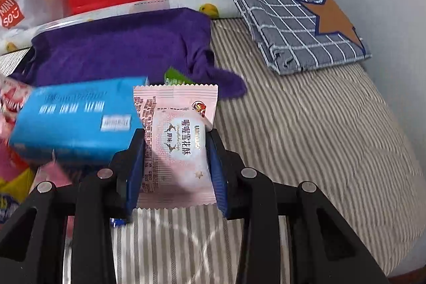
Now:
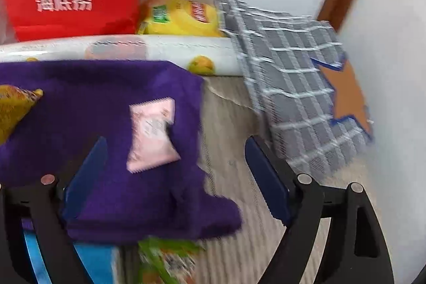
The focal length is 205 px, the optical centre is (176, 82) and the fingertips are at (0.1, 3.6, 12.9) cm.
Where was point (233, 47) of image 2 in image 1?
out of view
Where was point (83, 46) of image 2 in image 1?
[125, 7]
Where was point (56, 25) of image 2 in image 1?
[104, 0]
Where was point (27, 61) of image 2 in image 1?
[86, 22]
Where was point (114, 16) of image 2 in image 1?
out of view
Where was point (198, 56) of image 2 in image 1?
[205, 3]
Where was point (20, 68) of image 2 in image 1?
[80, 28]
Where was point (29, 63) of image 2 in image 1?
[87, 23]
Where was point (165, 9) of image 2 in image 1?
out of view
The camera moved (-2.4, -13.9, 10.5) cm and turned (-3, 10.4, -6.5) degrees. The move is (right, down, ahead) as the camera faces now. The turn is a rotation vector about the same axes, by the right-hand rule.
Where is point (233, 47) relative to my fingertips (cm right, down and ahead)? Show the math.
In image 1: out of view, so can't triangulate
Estimated depth ~ 29.6 cm
Right of the camera ~ 8.5 cm
Down from the camera ~ -5.3 cm
Offset = (right, down, depth) - fingertips = (8.5, -5.3, 29.6) - (0.1, 3.6, 12.9) = (8.4, -8.9, 16.7) cm
Would the fingertips close on that exact spot? no
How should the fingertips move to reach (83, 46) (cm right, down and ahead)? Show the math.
In image 1: (125, 7)
Lens distortion: too large to triangulate
Estimated depth ~ 25.2 cm
Right of the camera ~ -12.5 cm
Down from the camera ~ -4.9 cm
Offset = (right, down, depth) - fingertips = (-12.5, -4.9, 25.2) - (0.1, 3.6, 12.9) = (-12.6, -8.5, 12.3) cm
Would the fingertips close on that exact spot? no
